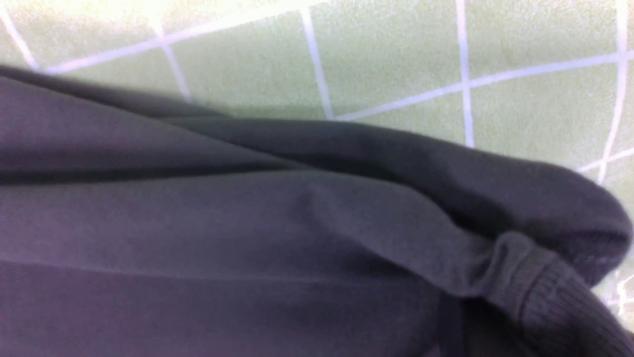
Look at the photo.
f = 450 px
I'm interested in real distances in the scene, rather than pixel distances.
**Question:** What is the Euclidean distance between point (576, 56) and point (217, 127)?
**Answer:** 12.0cm

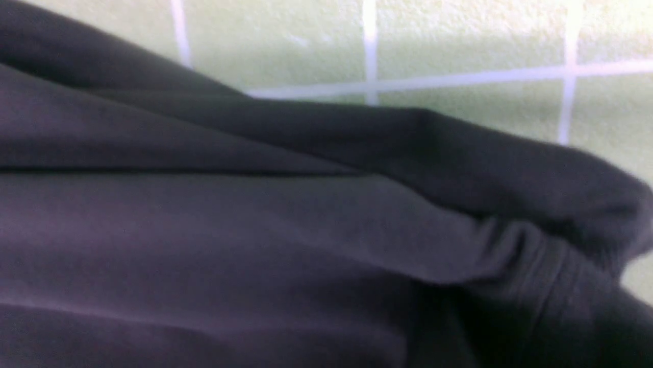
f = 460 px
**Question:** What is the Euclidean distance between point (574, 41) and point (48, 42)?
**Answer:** 12.6cm

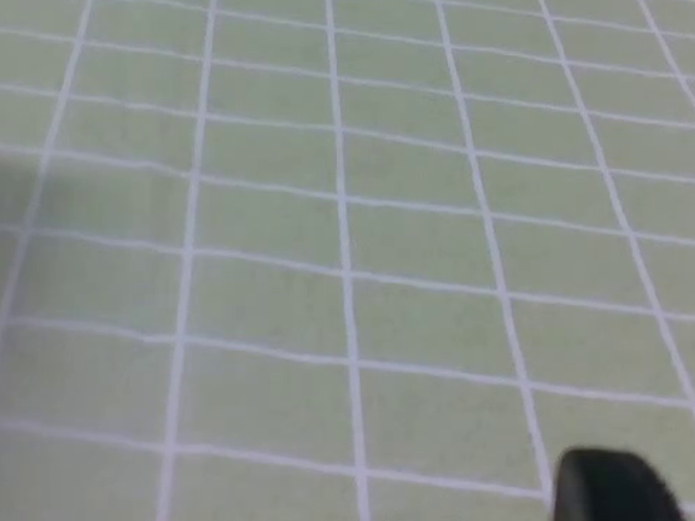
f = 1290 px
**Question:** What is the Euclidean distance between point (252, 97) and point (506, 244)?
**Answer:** 11.0cm

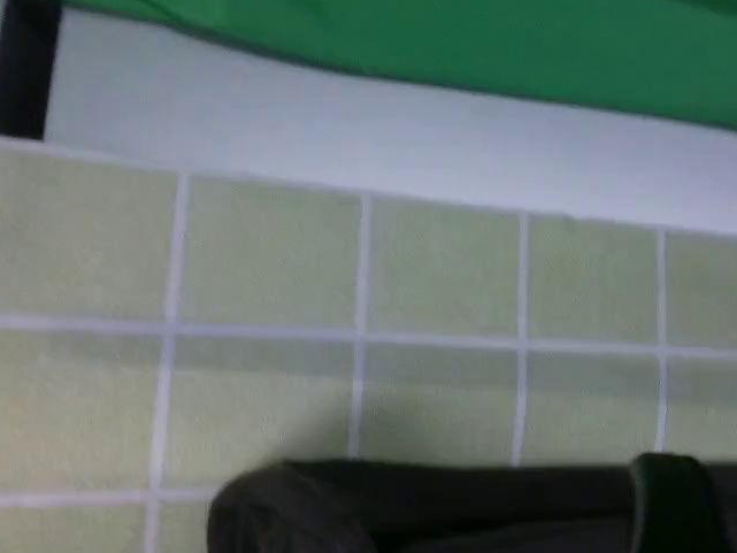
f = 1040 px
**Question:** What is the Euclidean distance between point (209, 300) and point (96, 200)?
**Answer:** 3.6cm

